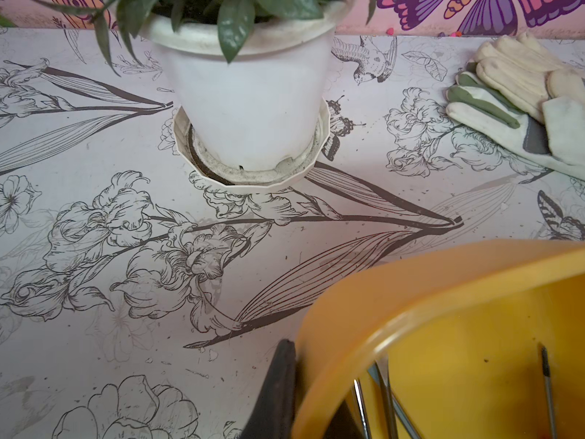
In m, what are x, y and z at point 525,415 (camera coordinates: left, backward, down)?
(-0.128, -0.129, 0.100)

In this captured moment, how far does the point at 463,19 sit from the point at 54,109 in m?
0.573

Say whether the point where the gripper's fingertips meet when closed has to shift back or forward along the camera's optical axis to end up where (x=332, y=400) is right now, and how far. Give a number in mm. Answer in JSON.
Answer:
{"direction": "back", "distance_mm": 42}

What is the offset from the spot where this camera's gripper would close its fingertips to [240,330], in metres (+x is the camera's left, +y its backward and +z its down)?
(0.047, -0.109, 0.036)

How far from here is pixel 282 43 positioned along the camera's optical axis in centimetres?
13.0

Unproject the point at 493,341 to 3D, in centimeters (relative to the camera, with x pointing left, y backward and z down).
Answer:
(-10.7, -12.6, 6.1)

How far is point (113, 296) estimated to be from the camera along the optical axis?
21.6 centimetres

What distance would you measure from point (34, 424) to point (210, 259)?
0.154 metres

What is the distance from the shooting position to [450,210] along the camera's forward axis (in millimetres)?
245

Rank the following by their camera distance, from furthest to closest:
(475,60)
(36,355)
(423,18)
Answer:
1. (423,18)
2. (475,60)
3. (36,355)

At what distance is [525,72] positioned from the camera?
11.35 inches

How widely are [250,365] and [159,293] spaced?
0.096 m

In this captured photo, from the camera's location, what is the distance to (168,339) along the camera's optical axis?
0.203m

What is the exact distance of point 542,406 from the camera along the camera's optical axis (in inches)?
5.04

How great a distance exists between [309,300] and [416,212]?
0.448ft

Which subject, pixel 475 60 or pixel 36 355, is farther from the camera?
pixel 475 60

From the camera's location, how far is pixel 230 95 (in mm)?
166

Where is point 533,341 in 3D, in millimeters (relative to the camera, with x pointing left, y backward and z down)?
(-128, -125, 61)

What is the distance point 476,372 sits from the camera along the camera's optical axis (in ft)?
0.417

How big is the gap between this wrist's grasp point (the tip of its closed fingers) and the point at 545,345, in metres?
0.133

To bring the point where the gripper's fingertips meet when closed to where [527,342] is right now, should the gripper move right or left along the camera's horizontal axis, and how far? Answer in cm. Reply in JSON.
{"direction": "right", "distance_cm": 12.1}

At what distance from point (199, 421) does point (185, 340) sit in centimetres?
5.3

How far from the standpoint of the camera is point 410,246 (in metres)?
0.231

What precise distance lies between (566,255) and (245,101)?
0.174 meters

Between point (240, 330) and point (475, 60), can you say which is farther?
point (475, 60)

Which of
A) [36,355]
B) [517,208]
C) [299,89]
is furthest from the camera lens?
[517,208]

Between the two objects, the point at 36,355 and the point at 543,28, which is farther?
the point at 543,28
